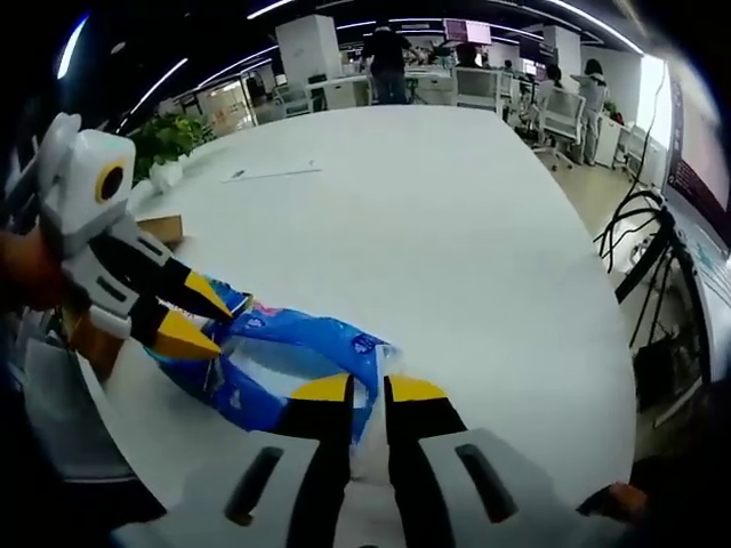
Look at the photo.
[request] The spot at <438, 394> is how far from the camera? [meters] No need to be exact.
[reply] 0.08 meters
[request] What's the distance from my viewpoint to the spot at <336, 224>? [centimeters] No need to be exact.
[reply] 30 centimeters
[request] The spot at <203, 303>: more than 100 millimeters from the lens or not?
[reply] yes
